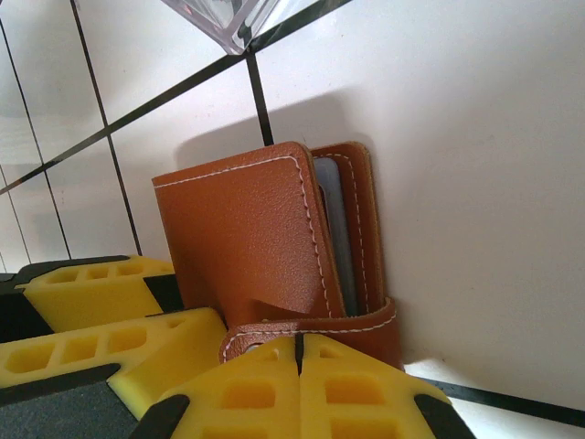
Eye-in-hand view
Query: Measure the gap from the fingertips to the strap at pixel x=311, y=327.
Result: Approx. 0.010 m.
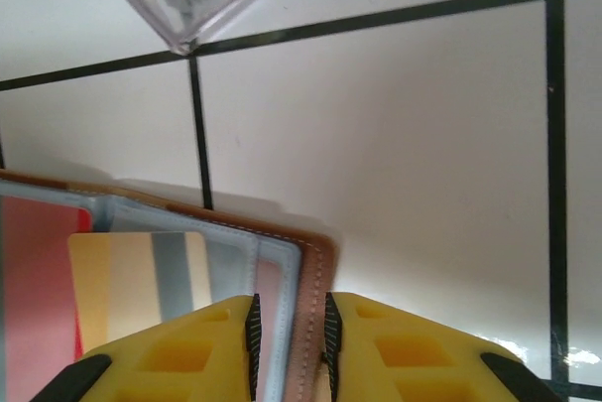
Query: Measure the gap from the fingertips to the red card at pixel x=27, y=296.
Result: Approx. 0.116 m.
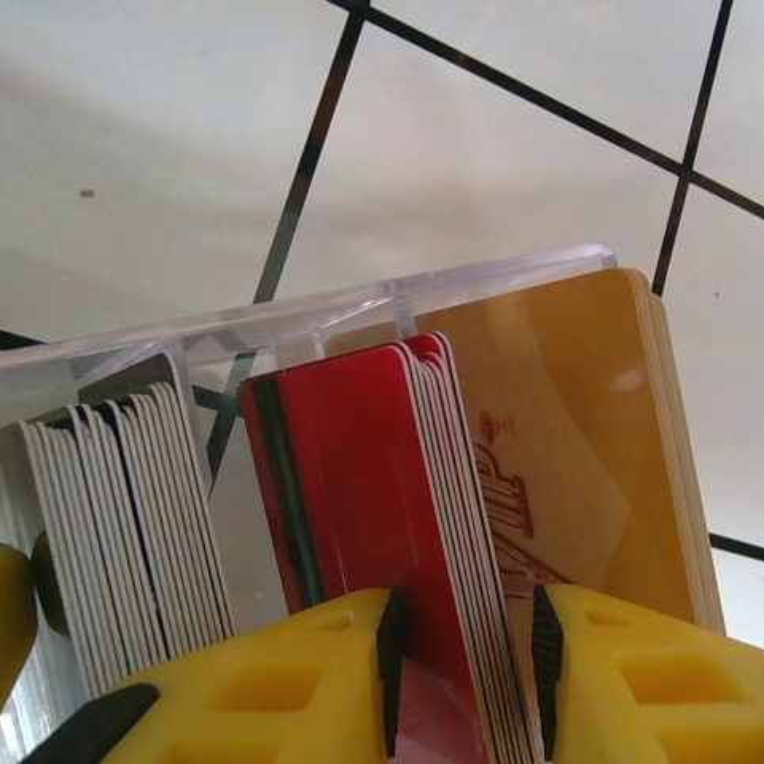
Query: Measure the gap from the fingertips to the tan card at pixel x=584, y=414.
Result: Approx. 0.035 m.
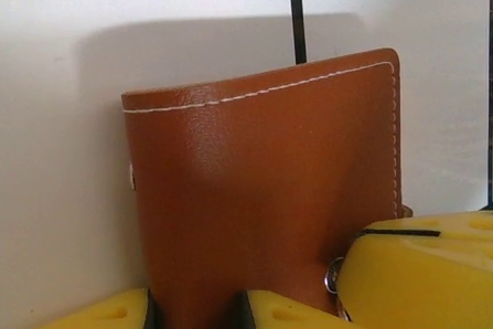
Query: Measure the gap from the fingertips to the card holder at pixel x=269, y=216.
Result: Approx. 0.025 m.
